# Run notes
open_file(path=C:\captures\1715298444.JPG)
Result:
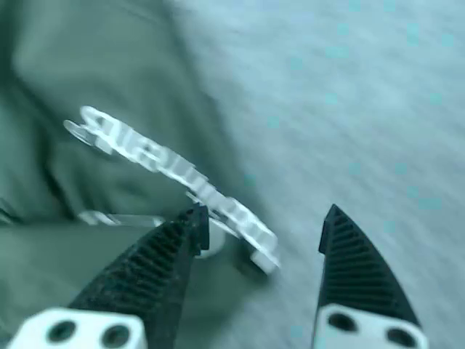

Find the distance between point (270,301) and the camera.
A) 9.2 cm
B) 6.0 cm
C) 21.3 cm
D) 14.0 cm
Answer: C
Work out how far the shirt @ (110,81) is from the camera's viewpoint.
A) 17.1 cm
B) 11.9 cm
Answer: A
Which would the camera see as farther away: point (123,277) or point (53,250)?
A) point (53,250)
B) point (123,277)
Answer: A
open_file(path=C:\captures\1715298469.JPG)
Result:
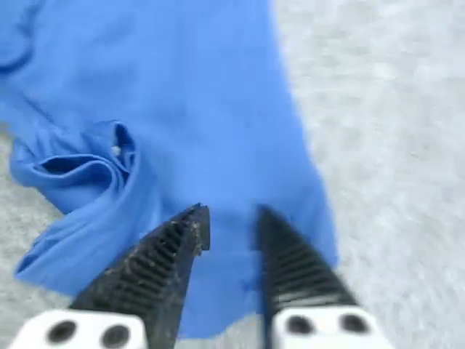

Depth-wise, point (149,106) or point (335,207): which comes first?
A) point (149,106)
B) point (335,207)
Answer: A
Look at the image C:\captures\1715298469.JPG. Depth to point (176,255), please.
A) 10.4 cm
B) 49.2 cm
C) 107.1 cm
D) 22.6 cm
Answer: A
